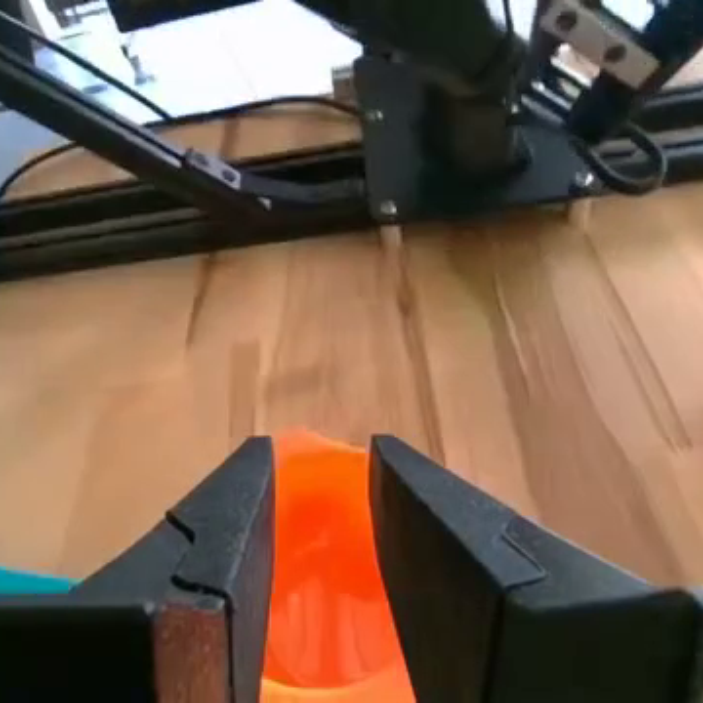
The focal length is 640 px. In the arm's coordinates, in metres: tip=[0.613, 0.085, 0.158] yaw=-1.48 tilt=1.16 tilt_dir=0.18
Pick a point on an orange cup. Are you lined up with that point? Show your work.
Orange cup: at (313, 575)
Spot straight below the gripper: below the picture
Offset right in the picture ≈ -0.024 m
Offset up in the picture ≈ 0.051 m
Picture right, in the arm's axes = (cos(yaw), sin(yaw)) = (cos(-1.48), sin(-1.48)) = (0.091, -0.996)
Picture up, in the arm's axes = (-sin(yaw), cos(yaw)) = (0.996, 0.091)
Move = offset right × picture right + offset up × picture up = -0.024 × (0.091, -0.996) + 0.051 × (0.996, 0.091) = (0.049, 0.029) m
Goal = tip + move = (0.613, 0.085) + (0.049, 0.029) = (0.662, 0.114) m
Distance to move = √(0.049² + 0.029²) = 0.057 m
Lined up (within 0.02 m)? 0.057 ≥ 0.02, so no
